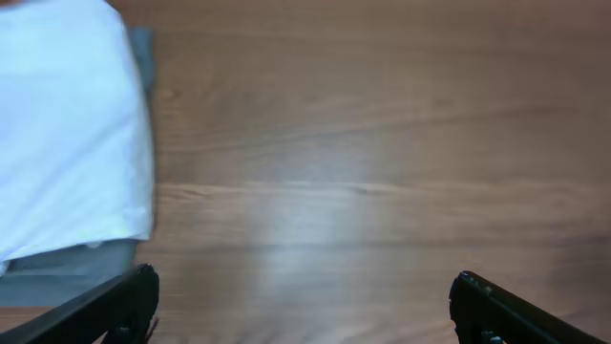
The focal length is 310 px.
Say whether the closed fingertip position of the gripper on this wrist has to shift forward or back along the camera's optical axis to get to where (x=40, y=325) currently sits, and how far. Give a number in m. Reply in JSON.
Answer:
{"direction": "back", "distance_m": 0.037}

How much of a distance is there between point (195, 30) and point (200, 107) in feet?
0.379

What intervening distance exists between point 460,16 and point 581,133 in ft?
0.842

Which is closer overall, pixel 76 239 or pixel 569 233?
pixel 76 239

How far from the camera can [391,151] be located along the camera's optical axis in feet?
1.340

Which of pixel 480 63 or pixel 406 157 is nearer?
pixel 406 157

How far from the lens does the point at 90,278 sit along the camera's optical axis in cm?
29.8

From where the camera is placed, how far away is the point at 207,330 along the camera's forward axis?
1.054 ft

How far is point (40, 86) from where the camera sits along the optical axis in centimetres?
30.1

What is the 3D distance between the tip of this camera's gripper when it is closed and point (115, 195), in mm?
269

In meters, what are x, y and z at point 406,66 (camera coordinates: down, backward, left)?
(-0.155, -0.450, -0.145)

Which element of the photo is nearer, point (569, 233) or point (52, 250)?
point (52, 250)

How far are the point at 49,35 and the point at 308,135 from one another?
29.1 cm

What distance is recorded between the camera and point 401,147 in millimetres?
412

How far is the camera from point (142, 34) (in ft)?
1.220

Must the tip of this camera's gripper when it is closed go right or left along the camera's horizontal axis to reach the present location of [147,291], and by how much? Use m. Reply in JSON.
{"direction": "left", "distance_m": 0.046}

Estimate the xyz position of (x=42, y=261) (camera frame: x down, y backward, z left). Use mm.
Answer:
(83, -290, 250)

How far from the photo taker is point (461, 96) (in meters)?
0.450

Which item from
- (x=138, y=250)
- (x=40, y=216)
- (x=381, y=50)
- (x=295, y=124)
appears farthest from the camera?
(x=381, y=50)

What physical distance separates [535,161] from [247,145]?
1.320ft

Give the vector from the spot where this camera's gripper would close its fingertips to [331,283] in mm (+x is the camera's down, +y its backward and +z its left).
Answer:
(92, -257, -30)

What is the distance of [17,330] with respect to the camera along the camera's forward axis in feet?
0.188

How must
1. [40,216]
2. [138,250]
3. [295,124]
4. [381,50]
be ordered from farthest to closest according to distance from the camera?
[381,50] > [295,124] > [138,250] > [40,216]

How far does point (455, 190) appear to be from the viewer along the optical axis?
16.00 inches

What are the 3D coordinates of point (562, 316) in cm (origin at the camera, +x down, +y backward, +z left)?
(17.8, -38.1, -31.8)

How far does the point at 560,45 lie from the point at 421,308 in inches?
19.32

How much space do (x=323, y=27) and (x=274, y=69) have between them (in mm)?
103
